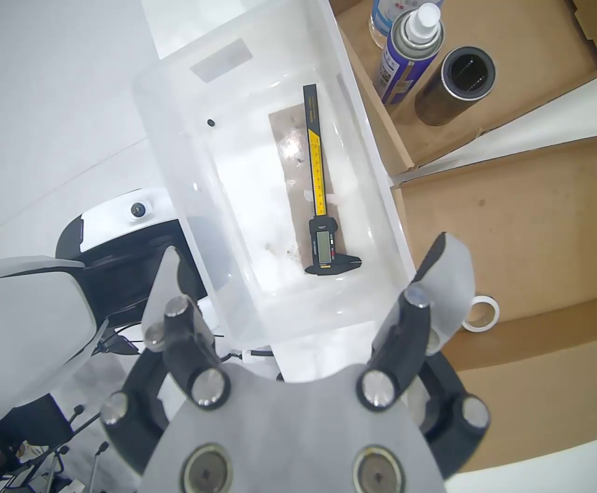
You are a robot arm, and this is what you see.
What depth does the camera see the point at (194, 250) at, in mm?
Close to 224 mm.
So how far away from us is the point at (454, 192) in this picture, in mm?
Maybe 264 mm.
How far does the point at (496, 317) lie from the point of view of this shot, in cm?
I'd estimate 26.7 cm.
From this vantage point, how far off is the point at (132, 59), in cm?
Maybe 104.5 cm.
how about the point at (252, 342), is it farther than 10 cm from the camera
yes
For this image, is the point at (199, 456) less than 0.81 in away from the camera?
no
